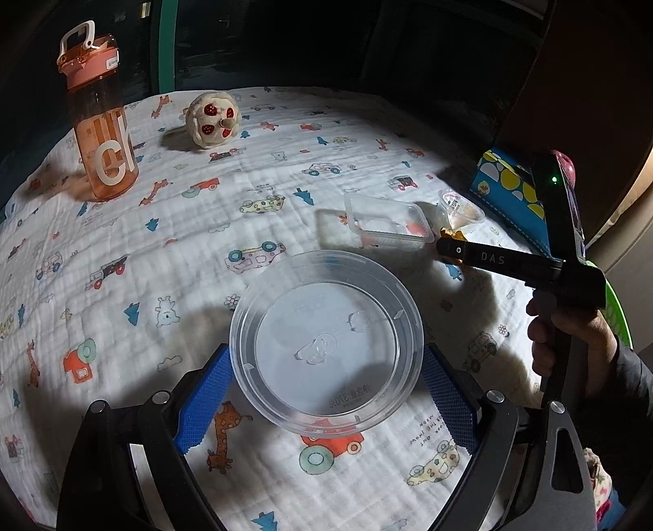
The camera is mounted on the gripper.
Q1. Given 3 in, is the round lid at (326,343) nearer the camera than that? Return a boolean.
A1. false

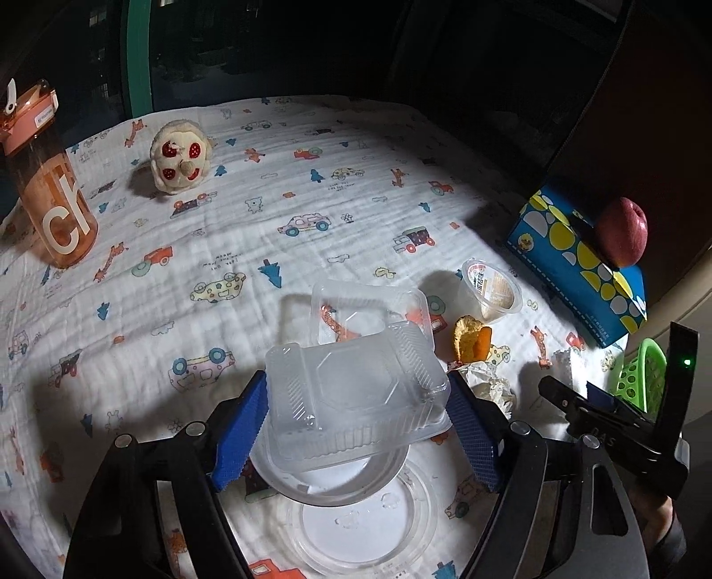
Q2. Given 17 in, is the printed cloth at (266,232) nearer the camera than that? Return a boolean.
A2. true

